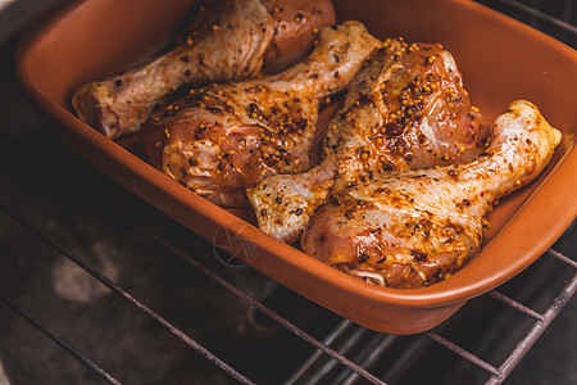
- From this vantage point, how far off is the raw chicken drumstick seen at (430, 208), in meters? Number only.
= 0.462
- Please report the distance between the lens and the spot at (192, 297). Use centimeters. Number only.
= 55.9
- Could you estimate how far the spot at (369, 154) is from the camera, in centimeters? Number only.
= 50.0
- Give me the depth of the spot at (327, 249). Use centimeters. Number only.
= 44.7
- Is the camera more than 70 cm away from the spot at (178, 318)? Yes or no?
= no
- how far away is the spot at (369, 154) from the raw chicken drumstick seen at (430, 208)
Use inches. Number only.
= 2.1
